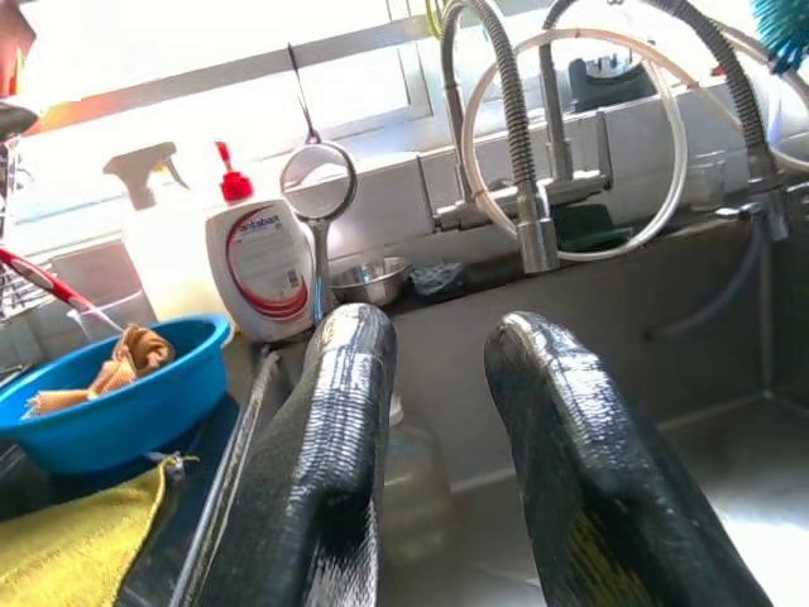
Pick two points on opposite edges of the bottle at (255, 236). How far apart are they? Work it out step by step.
Actual size ≈ 15.7 cm
Edges: (242, 175), (278, 339)
Size in pixels = sqrt((278 - 242)^2 + (339 - 175)^2) = 168 px
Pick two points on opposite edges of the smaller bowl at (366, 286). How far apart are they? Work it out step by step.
Actual size ≈ 7.6 cm
Edges: (336, 296), (409, 273)
Size in pixels = sqrt((409 - 336)^2 + (296 - 273)^2) = 77 px
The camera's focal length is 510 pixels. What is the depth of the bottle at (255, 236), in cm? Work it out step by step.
Distance from the camera = focal length * actual size / size in pixels = 510 * 15.7 / 168 = 47.7 cm
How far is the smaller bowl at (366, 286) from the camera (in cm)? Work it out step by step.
Distance from the camera = focal length * actual size / size in pixels = 510 * 7.6 / 77 = 50.3 cm
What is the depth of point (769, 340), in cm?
56.1
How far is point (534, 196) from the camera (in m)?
0.323
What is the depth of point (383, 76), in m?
0.592
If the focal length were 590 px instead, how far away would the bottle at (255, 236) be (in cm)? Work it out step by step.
Distance from the camera = focal length * actual size / size in pixels = 590 * 15.7 / 168 = 55.1 cm
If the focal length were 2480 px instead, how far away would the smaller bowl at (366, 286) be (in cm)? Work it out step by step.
Distance from the camera = focal length * actual size / size in pixels = 2480 * 7.6 / 77 = 244.8 cm
